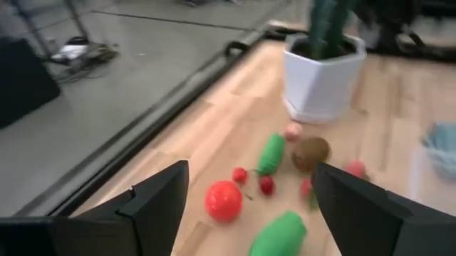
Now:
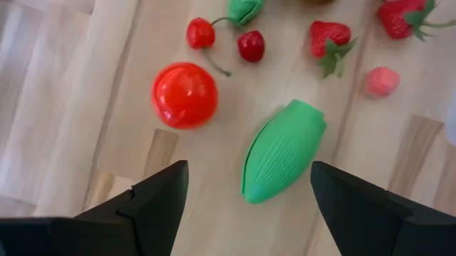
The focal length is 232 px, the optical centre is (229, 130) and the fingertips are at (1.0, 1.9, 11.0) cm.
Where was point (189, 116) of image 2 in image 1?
[223, 211]
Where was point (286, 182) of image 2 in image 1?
out of view
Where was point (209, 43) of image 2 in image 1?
[243, 179]
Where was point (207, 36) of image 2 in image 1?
[243, 176]
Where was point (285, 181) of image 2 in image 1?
out of view
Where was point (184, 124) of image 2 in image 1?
[220, 215]
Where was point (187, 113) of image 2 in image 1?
[223, 209]
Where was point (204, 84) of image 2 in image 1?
[236, 195]
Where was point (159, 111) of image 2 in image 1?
[207, 206]
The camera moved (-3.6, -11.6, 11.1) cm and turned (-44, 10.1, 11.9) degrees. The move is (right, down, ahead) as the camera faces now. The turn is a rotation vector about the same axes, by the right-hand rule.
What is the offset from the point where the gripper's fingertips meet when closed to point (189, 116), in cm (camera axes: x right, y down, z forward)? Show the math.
In image 1: (223, 211)
Lens distortion: small
Corrected for the turn = (223, 211) rotated by (44, -10.1, -11.9) degrees = (176, 28)
Disparity in y = 28 - 116 = -88 px
Pixels from centre = 28 - 130 = -102 px
Depth = (focal length · move down - pixels from centre · move ahead) / disparity = (232 · (-11.6) - (-102) · 11.1) / (-88) = (-2691.2 - (-1132.2)) / (-88) = -1559 / (-88) = 17.7 cm
Right of the camera = (x - centre x) · depth / focal length = (189 - 229) · 17.7 / 232 = -3.1 cm
Down from the camera = (y - centre y) · depth / focal length = (116 - 130) · 17.7 / 232 = -1.1 cm
Offset = (right, down, depth) - fingertips = (-3.1, -1.1, 17.7) - (1.0, 1.9, 11.0) = (-4.1, -3.0, 6.7) cm
Between the fingers? no
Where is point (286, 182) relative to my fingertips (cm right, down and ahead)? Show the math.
In image 1: out of view, so can't triangulate
Estimated depth ≈ 18.3 cm
Right of the camera = (x - centre x) · depth / focal length = (286 - 229) · 18.3 / 232 = 4.5 cm
Down from the camera = (y - centre y) · depth / focal length = (182 - 130) · 18.3 / 232 = 4.1 cm
Offset = (right, down, depth) - fingertips = (4.5, 4.1, 18.3) - (1.0, 1.9, 11.0) = (3.5, 2.2, 7.3) cm
Between the fingers? no
